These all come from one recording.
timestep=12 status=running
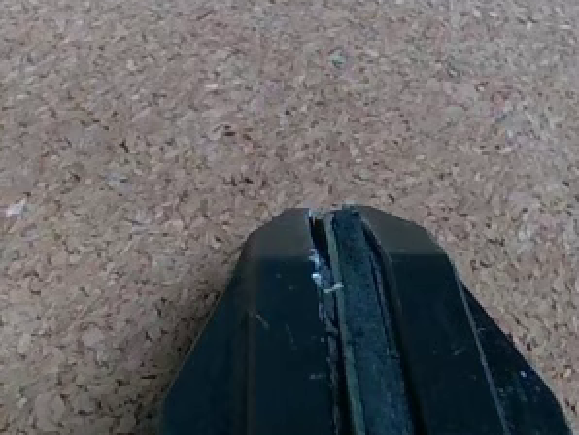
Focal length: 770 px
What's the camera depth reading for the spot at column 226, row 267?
Roughly 10.7 cm from the viewpoint.
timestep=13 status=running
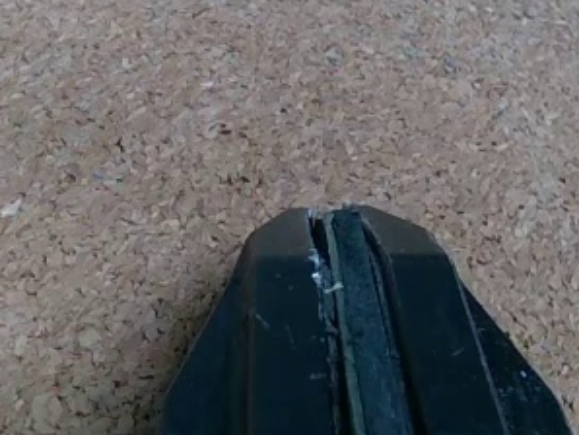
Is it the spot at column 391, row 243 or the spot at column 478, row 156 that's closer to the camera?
the spot at column 391, row 243
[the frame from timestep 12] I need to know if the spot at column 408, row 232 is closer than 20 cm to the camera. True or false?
true
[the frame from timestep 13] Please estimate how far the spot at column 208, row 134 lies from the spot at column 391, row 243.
Roughly 4.8 cm.
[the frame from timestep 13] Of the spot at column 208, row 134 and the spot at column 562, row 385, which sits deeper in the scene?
It would be the spot at column 208, row 134.
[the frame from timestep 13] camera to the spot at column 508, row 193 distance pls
It's about 12.0 cm away.
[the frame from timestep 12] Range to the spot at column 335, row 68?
It's about 13.5 cm away.
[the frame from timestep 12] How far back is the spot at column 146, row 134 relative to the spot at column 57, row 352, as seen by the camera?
About 2.4 cm.
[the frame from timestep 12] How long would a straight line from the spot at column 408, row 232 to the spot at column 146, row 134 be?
5.0 cm
